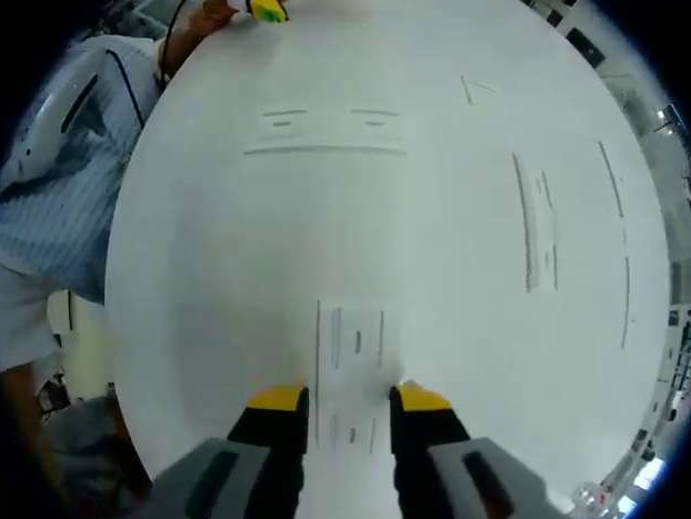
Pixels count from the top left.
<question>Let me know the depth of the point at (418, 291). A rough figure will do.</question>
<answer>122 mm</answer>
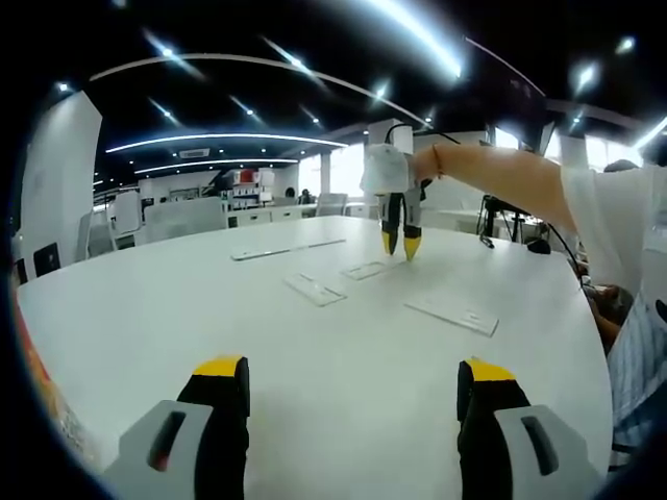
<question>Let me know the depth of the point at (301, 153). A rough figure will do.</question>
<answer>5787 mm</answer>
